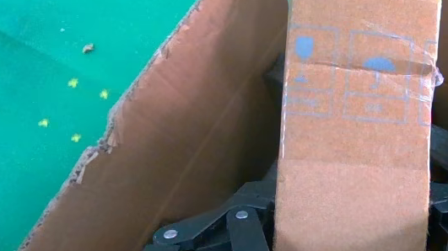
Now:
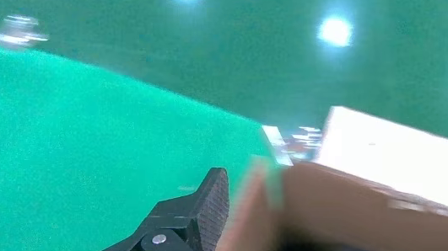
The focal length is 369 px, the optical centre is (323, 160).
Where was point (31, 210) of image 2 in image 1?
[106, 12]
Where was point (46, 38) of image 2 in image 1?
out of view
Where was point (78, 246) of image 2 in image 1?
[138, 43]
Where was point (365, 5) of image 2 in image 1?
out of view
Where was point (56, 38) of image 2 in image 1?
out of view
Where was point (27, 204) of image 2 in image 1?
[103, 7]
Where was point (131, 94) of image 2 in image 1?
out of view
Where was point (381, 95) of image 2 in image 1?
out of view
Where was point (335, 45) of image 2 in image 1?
out of view
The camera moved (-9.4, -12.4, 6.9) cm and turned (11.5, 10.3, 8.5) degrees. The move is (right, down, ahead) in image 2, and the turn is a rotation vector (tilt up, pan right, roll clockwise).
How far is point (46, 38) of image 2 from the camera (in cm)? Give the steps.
Same point in image 1: out of view, so can't triangulate
Depth by eye ~ 56.8 cm
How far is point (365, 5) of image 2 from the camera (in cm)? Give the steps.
Same point in image 1: out of view, so can't triangulate
Depth by eye ~ 61.1 cm
